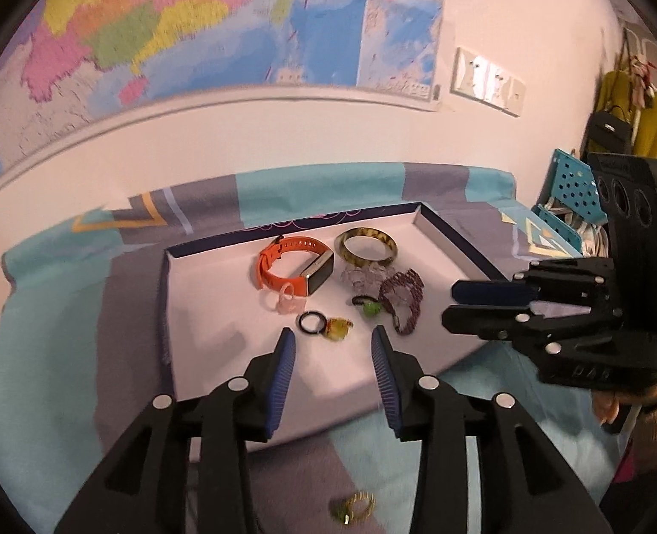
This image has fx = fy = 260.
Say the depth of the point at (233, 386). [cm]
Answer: ~7.5 cm
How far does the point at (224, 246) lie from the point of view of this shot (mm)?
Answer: ~237 mm
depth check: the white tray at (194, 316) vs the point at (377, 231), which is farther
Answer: the point at (377, 231)
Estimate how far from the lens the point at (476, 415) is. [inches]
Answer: ~2.4 in
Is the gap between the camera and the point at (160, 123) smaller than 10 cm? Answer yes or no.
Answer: no
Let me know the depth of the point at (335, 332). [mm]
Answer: ~189 mm
